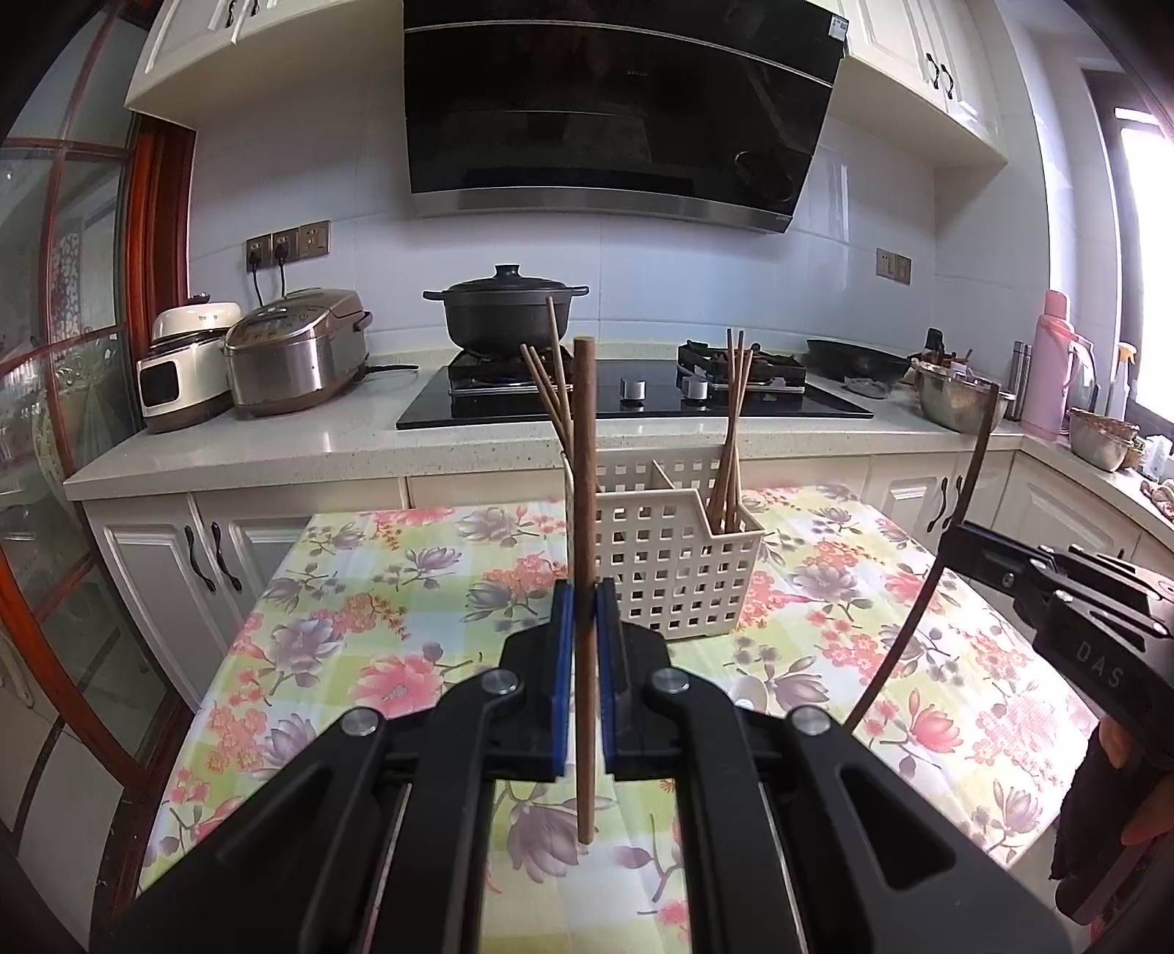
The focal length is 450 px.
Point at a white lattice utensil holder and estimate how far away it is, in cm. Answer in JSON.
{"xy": [682, 581], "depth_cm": 33.4}
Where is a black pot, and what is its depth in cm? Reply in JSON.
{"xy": [495, 316], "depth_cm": 69.2}
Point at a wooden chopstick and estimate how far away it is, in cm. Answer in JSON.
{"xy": [585, 346], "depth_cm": 12.0}
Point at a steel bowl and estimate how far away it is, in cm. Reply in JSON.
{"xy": [952, 402], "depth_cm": 66.3}
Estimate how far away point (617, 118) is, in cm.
70.2
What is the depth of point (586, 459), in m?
0.12
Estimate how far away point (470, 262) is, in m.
0.97
